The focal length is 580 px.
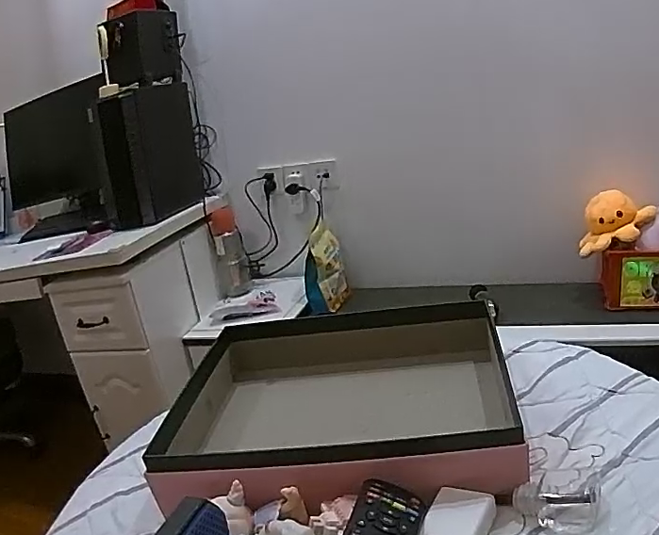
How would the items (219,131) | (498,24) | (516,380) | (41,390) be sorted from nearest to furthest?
1. (516,380)
2. (498,24)
3. (219,131)
4. (41,390)

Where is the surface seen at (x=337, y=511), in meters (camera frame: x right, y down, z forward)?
(0.001, 0.155, 0.350)

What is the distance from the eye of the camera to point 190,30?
167.8 centimetres

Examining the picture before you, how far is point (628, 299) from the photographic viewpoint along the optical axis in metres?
1.287

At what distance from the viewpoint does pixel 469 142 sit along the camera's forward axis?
1.519 metres

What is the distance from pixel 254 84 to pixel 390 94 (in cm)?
41.3

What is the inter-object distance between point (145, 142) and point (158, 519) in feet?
4.127

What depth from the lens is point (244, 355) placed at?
0.616m

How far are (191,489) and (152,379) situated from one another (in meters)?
1.090

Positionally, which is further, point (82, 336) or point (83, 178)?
point (83, 178)

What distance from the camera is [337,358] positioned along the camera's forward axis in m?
0.602

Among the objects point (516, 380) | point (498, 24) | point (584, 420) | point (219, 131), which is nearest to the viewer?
point (584, 420)

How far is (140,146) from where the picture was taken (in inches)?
58.31

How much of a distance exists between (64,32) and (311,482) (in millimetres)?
2011

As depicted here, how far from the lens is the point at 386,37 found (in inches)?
59.33

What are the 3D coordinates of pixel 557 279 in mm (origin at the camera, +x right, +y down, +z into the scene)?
(634, 26, 1543)

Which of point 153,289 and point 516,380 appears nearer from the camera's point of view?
point 516,380

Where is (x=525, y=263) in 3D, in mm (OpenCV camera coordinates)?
(543, -17, 1562)

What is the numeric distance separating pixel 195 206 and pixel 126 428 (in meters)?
0.647

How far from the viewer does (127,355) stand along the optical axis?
4.662 ft

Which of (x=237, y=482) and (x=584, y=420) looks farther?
(x=584, y=420)

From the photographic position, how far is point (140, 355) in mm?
1411

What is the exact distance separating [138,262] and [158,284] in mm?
93
